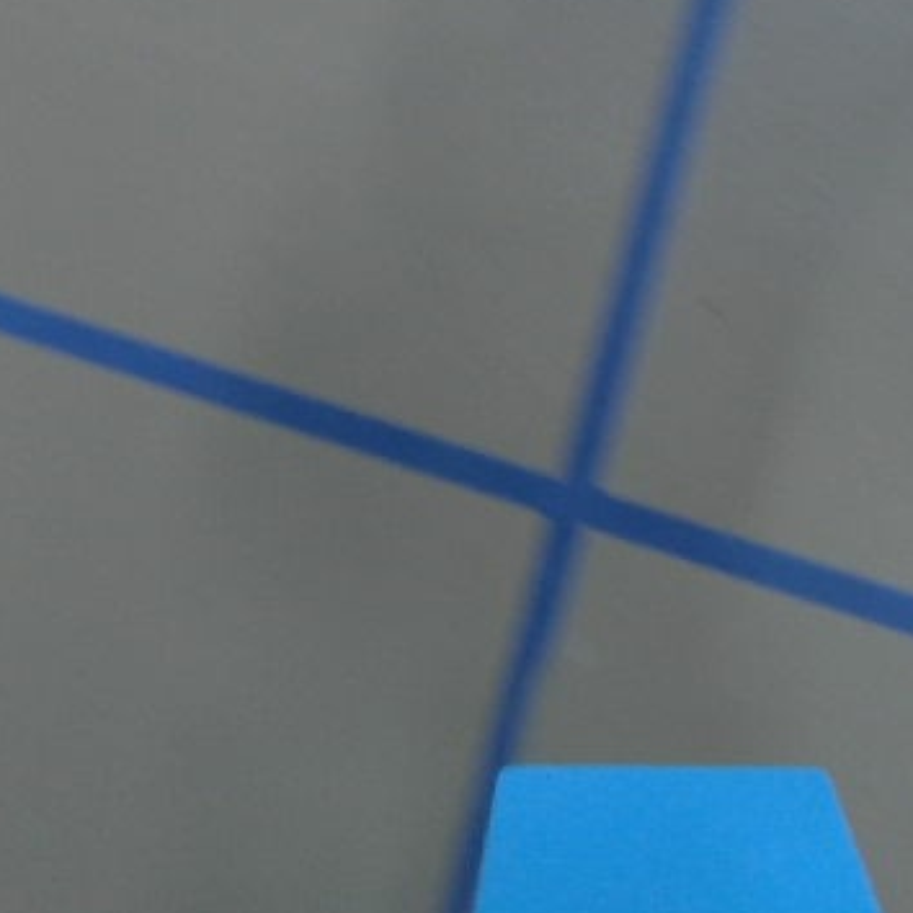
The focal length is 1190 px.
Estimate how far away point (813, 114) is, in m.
0.294
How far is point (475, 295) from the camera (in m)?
0.303
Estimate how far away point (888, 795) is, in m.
0.300
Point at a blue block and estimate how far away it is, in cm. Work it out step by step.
Location: (615, 867)
Edges: (483, 869), (862, 869)
Apparent span = 862 - 483 = 379 px
Actual span ~ 4.6 cm
Distance = focal length * actual span / apparent span = 1190 * 4.6 / 379 = 14.4 cm
